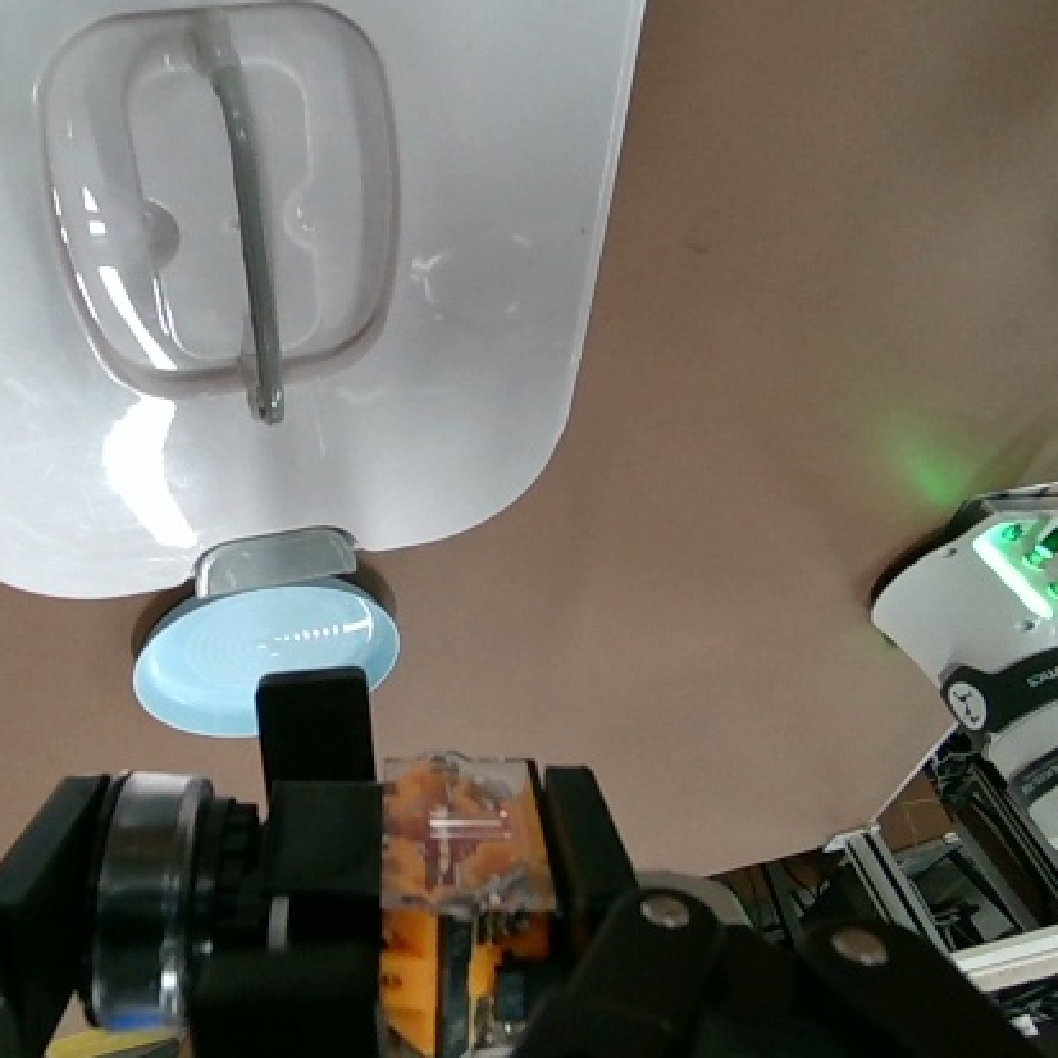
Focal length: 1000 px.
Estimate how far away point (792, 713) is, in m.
0.978
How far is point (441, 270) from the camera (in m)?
0.313
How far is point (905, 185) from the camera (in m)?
0.535
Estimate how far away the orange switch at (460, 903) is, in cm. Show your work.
Physical size ≈ 2.2 cm
Endpoints: (385, 903), (554, 903)
Apparent size = 554 − 385 = 169 px
Depth = focal length × physical size / apparent size = 1000 × 2.2 / 169 = 13.0 cm
